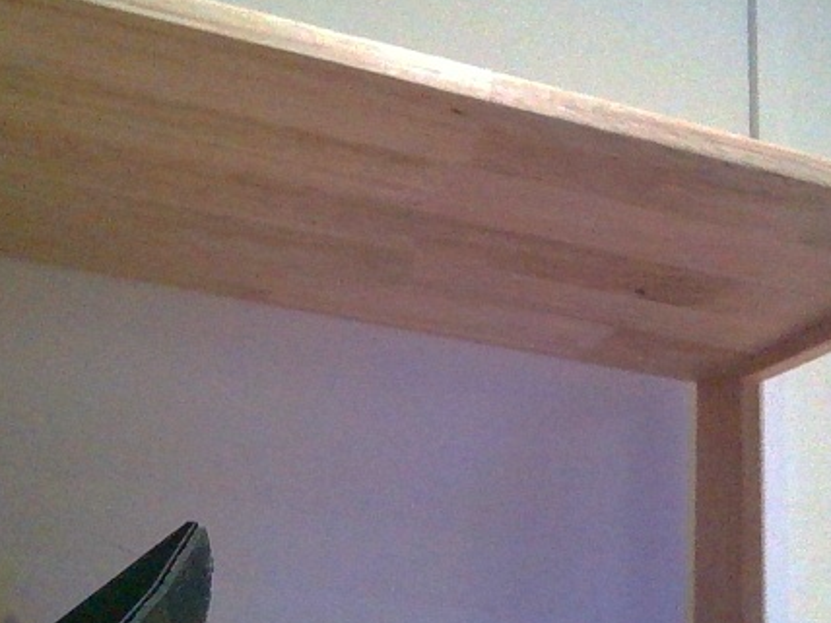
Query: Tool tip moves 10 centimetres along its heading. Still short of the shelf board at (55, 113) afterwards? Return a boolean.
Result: true
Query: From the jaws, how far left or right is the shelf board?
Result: left: 19.9 centimetres
